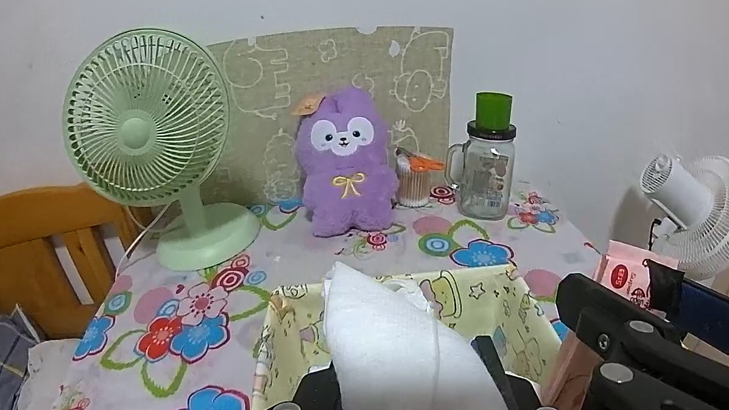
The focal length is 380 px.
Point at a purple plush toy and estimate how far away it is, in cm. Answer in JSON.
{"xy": [340, 145], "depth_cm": 50.5}
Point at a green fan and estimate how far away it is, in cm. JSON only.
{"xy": [147, 110], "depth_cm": 30.1}
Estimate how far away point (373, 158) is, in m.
0.518
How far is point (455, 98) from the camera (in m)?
0.604
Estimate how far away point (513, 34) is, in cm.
55.8
